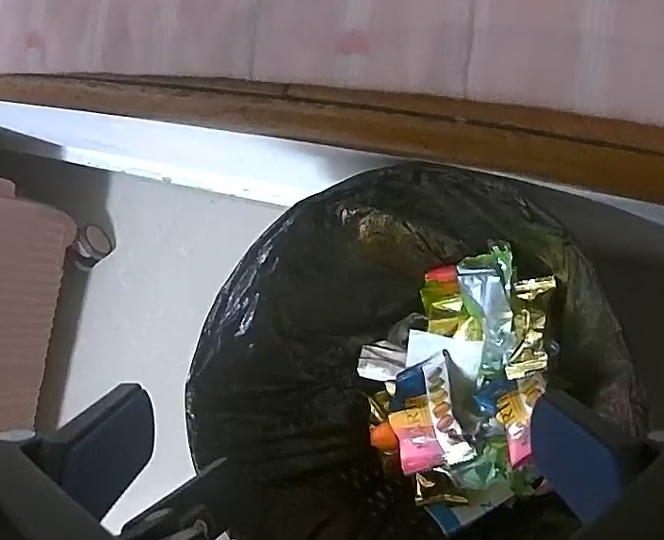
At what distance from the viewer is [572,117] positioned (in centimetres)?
11.0

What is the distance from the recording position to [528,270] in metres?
0.474

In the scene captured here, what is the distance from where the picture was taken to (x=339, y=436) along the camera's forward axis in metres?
0.549

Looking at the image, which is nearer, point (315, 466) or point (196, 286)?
point (315, 466)

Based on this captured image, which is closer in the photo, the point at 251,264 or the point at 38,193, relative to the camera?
the point at 251,264

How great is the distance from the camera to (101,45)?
0.151 metres

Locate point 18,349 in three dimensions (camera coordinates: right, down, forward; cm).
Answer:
(-43.4, 11.3, 90.2)

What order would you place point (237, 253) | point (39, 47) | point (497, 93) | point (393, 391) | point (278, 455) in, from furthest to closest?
point (237, 253)
point (393, 391)
point (278, 455)
point (39, 47)
point (497, 93)

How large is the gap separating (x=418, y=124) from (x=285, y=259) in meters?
0.326

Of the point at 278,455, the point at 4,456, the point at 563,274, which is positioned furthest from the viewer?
the point at 278,455

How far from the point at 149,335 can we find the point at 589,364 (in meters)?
0.681

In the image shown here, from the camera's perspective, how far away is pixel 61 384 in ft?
3.335

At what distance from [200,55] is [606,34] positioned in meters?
0.081

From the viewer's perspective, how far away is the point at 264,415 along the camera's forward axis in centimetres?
49.6

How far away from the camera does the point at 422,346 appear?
531 millimetres

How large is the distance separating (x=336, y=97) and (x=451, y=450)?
409mm

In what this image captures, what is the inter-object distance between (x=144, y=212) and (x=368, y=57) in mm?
892

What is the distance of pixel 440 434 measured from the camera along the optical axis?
0.496 metres

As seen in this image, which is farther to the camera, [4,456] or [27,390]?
[27,390]

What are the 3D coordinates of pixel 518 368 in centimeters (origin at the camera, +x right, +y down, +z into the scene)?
(12.7, 6.8, 46.7)

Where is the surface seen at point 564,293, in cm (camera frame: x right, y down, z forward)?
(14.7, 1.6, 42.8)

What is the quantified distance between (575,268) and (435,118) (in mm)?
277

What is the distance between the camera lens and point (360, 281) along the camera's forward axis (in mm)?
511
